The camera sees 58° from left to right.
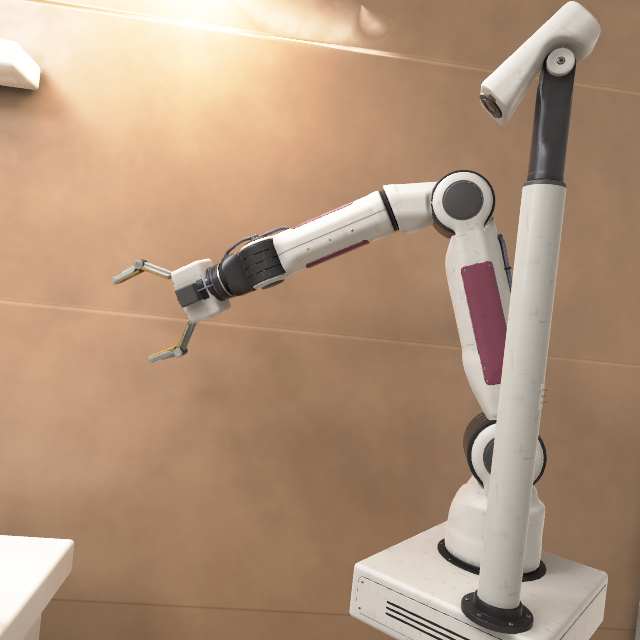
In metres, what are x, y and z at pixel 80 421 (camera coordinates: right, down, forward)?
(-0.489, 0.207, 1.187)

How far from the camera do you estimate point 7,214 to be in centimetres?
116.2

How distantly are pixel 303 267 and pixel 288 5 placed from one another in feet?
2.007

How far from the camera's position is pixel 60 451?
1185 millimetres

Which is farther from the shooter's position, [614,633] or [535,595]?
[614,633]

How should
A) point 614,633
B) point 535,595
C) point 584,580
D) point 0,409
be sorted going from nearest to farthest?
point 535,595 < point 584,580 < point 0,409 < point 614,633

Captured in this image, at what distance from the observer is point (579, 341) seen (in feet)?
4.228

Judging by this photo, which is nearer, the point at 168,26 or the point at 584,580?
the point at 584,580

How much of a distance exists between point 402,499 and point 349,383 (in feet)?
0.915

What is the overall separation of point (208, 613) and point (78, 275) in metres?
0.754

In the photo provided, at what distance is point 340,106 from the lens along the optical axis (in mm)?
1222

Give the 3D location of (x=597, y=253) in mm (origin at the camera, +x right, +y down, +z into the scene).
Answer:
(614, -147, 1287)

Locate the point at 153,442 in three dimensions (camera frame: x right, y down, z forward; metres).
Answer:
(-0.344, 0.253, 1.203)

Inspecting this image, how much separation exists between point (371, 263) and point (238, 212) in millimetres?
299

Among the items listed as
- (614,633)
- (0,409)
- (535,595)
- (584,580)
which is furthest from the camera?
(614,633)

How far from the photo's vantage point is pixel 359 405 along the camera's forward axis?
1244 millimetres

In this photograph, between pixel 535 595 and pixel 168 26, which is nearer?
pixel 535 595

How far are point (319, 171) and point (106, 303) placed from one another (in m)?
0.517

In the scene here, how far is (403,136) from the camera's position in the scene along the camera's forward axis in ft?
4.057

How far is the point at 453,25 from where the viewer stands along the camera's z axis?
4.070ft

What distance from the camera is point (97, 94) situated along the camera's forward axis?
117.3 centimetres

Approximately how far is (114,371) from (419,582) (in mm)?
725

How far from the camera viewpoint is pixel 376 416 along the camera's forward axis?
1.248 meters
